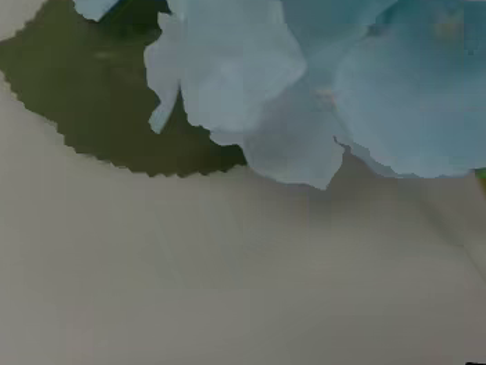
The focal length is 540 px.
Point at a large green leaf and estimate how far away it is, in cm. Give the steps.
Location: (97, 89)
Opposite edges: (47, 0), (193, 171)
Size in the image = √((193 - 47)² + (171 - 0)²) = 225 px
Actual size ≈ 7.7 cm
Depth = focal length × actual size / size in the image = 540 × 7.7 / 225 = 18.5 cm
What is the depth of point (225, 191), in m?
0.186
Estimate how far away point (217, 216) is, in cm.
18.5
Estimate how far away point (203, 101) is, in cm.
12.2
